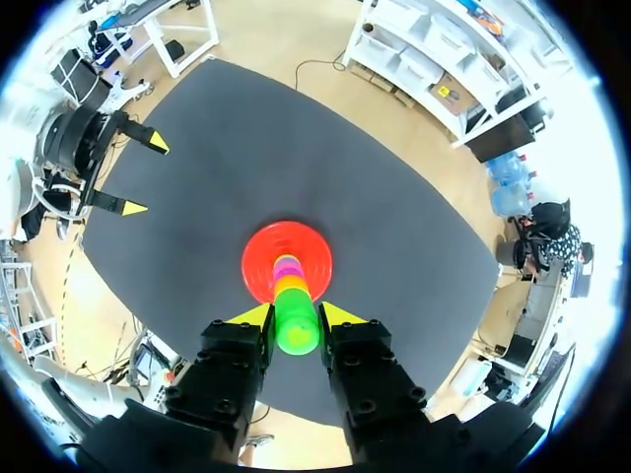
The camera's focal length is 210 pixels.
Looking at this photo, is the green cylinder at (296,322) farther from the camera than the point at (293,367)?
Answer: no
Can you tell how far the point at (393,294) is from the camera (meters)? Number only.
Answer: 0.412
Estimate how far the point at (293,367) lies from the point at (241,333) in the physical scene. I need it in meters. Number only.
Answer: 0.394
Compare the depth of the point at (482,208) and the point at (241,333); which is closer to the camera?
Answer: point at (241,333)
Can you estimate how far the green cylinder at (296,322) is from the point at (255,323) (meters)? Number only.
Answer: 0.022
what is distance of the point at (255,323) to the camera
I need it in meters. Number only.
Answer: 0.091
